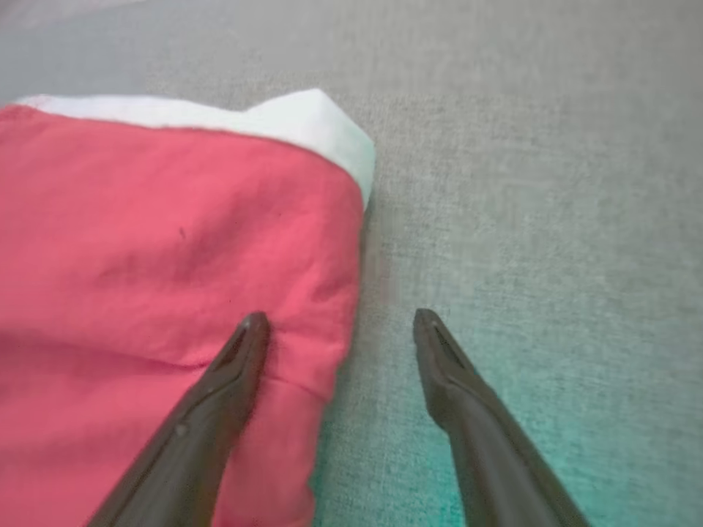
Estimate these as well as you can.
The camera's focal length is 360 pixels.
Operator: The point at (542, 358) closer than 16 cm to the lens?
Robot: yes
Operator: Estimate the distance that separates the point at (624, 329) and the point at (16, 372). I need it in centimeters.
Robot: 17.6 cm
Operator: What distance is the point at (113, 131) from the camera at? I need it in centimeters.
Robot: 11.9 cm
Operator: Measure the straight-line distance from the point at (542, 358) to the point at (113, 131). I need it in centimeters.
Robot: 15.4 cm
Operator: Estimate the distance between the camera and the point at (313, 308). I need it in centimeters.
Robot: 9.9 cm
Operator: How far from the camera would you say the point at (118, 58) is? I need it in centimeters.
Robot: 23.3 cm
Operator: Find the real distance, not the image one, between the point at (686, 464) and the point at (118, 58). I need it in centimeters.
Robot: 33.4 cm
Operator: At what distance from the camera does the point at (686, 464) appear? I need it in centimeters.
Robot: 9.0 cm
